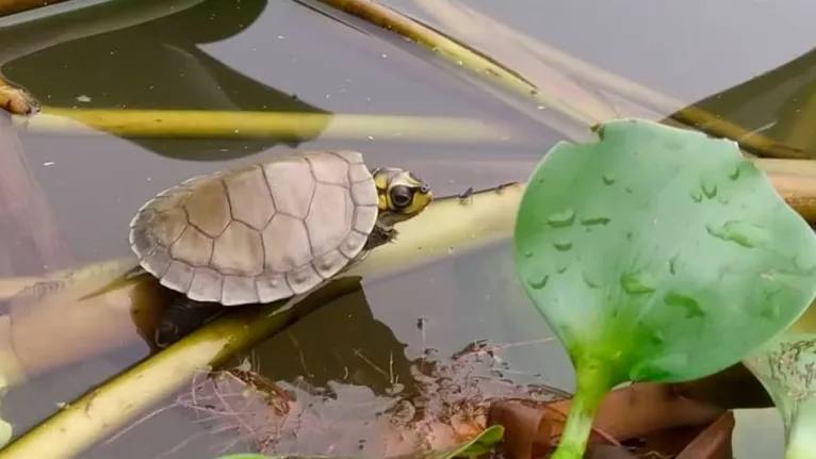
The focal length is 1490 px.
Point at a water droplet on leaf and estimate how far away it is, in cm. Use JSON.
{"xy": [739, 233], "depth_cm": 28.7}
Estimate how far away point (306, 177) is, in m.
0.42
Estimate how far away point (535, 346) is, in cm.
38.7
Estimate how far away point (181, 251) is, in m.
0.40
